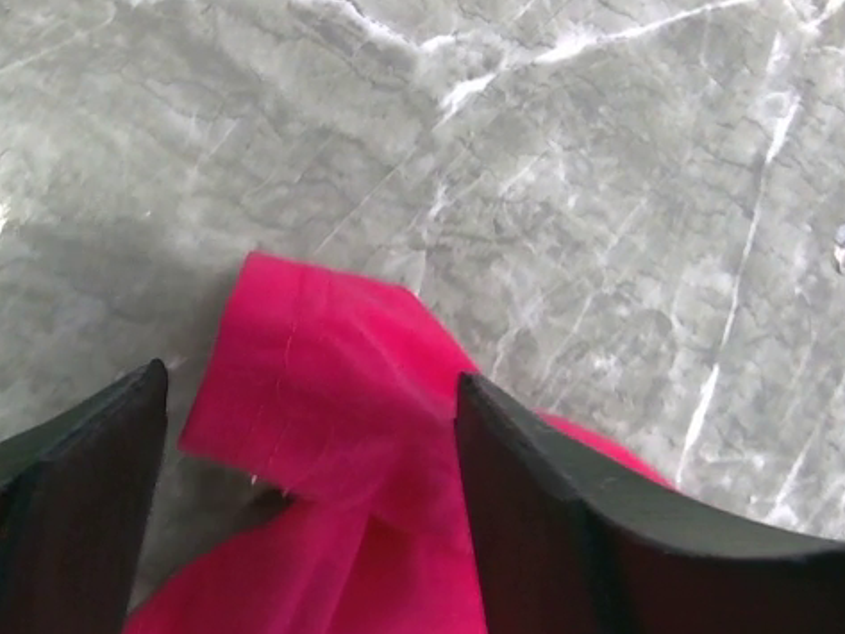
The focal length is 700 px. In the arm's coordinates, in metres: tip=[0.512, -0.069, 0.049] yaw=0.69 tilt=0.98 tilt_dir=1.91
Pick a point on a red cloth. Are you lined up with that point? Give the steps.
Red cloth: at (336, 613)
Where the gripper would land if it went straight down: (295, 380)
Gap right in the image ≈ 0.017 m
Gap up in the image ≈ -0.061 m
Image right, in the arm's axes = (cos(yaw), sin(yaw)) = (cos(0.69), sin(0.69)) = (0.771, 0.637)
Image up, in the arm's axes = (-sin(yaw), cos(yaw)) = (-0.637, 0.771)
Move = gap right × image right + gap up × image up = 0.017 × (0.771, 0.637) + (-0.061) × (-0.637, 0.771) = (0.052, -0.036) m
New position = tip + move = (0.512, -0.069) + (0.052, -0.036) = (0.564, -0.105) m
Distance to move = √(0.052² + (-0.036)²) = 0.063 m
Lined up (within 0.02 m)? 0.063 ≥ 0.02, so no
